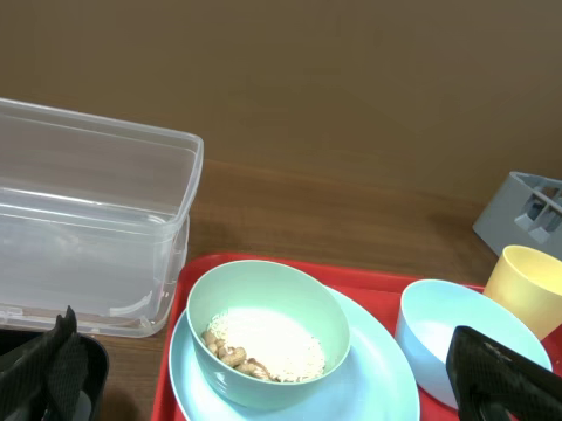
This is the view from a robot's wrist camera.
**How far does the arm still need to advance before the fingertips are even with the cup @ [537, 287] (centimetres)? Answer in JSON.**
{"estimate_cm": 18.8}

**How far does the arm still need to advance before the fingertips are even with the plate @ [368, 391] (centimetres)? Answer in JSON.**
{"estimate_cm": 12.2}

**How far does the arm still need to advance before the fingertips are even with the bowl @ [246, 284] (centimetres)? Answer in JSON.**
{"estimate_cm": 19.2}

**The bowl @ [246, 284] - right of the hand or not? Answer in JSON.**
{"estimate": false}

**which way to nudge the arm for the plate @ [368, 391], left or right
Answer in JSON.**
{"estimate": "right"}

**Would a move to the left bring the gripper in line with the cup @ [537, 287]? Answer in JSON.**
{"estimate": false}

